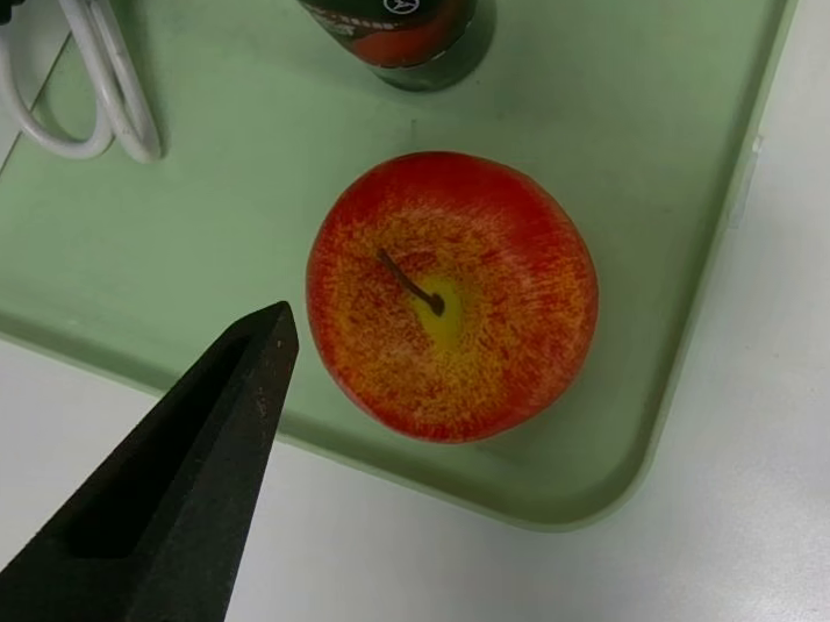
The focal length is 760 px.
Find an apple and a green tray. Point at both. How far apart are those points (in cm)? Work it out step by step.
Apple: at (449, 262), depth ~ 18.4 cm
Green tray: at (123, 252), depth ~ 27.9 cm
Gap across the image ~ 13.1 cm
Depth gap = 27.9 - 18.4 = 9.5 cm
Total distance = sqrt(gap across the image**2 + depth gap**2) = sqrt(13.1**2 + 9.5**2) = 16.2 cm
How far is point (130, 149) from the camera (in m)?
0.27
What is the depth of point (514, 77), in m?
0.25
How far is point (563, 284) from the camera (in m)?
0.18
